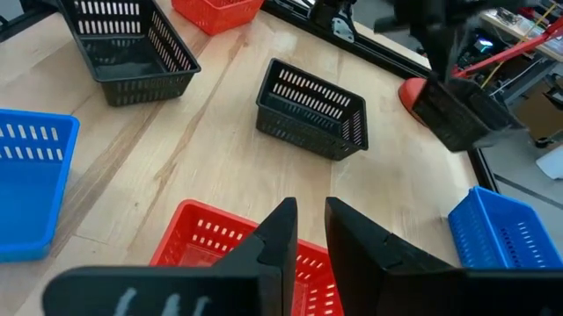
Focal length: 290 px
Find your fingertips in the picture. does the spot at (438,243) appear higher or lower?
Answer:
lower
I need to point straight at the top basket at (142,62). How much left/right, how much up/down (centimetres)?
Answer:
left 19.7, then up 4.6
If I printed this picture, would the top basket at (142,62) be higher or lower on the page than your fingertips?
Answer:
higher
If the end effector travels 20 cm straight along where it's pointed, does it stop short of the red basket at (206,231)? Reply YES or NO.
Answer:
NO
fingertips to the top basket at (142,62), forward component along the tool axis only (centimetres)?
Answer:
30.2
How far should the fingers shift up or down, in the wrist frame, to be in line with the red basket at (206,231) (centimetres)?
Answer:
down 8.4
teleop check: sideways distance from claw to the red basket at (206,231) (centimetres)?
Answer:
left 7.5
